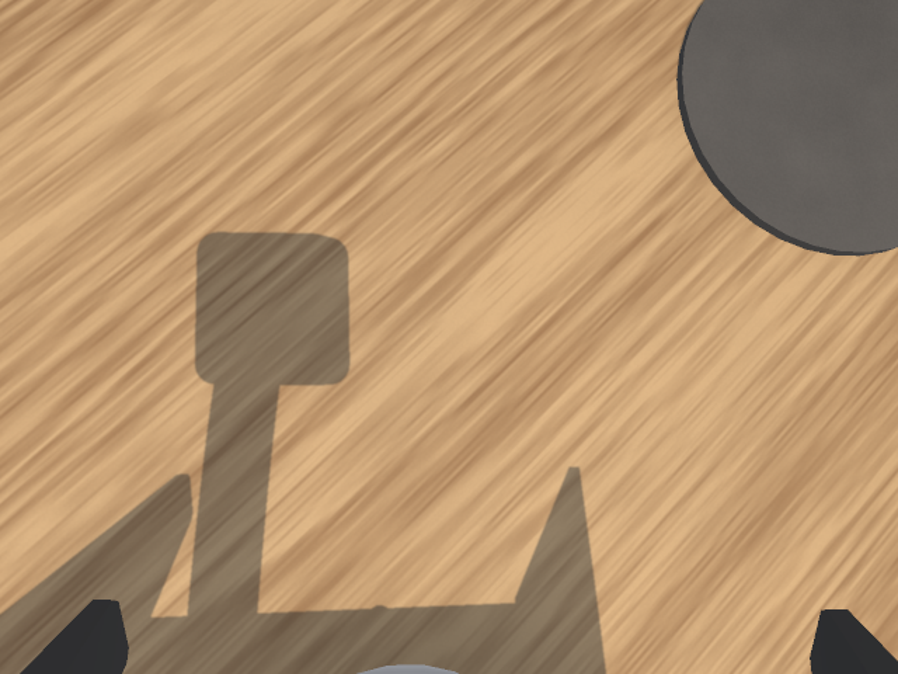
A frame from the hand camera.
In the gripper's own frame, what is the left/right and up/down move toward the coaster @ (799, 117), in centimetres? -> 10.0 to the right; 4.1 up
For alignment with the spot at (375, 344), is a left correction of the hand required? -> yep
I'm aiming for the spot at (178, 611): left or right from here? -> left
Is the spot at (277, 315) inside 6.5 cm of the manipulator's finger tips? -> nope
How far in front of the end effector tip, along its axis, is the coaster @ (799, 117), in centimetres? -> 17.1
